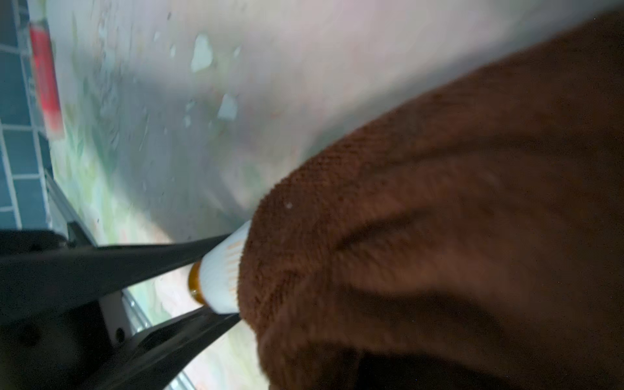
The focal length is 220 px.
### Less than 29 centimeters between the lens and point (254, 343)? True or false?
True.

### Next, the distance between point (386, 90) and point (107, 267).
12.2 centimeters.

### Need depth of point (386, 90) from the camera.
7.5 centimeters.

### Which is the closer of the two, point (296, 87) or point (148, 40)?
Point (296, 87).

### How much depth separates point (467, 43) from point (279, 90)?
3.7 centimeters.

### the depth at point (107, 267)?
8.6 centimeters.

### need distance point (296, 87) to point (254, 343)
13.8 centimeters.

